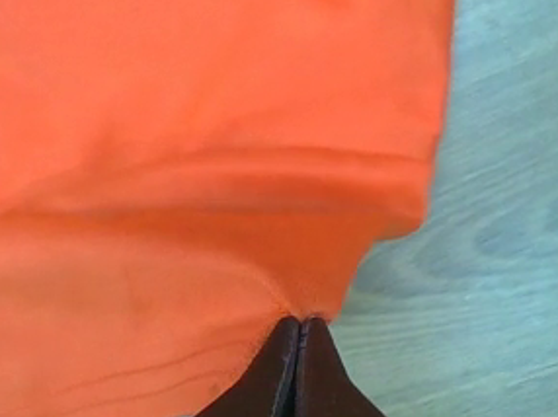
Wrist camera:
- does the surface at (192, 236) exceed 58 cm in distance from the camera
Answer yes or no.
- no
